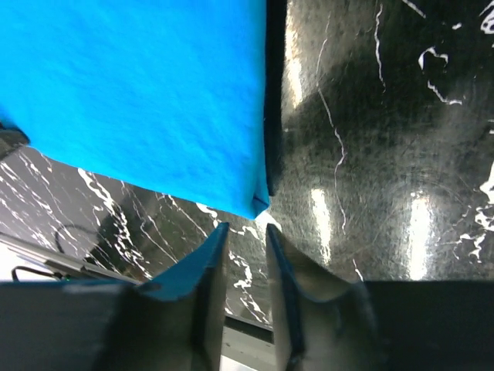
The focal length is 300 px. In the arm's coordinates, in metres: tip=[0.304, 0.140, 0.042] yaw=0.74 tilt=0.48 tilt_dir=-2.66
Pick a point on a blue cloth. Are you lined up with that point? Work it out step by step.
Blue cloth: pixel (136, 92)
Where the gripper would land: (273, 186)
Gap right in the picture ≈ -0.075 m
Gap up in the picture ≈ 0.047 m
Picture right, in the arm's axes = (cos(yaw), sin(yaw)) = (cos(0.74), sin(0.74)) = (0.738, 0.674)
Picture up, in the arm's axes = (-sin(yaw), cos(yaw)) = (-0.674, 0.738)
Move = gap right * picture right + gap up * picture up = -0.075 * (0.738, 0.674) + 0.047 * (-0.674, 0.738) = (-0.087, -0.016) m
Target = tip + move = (0.304, 0.140) + (-0.087, -0.016) = (0.217, 0.124) m
Distance to move = sqrt((-0.087)^2 + (-0.016)^2) = 0.088 m
Lined up (within 0.02 m)? 0.088 >= 0.02, so no
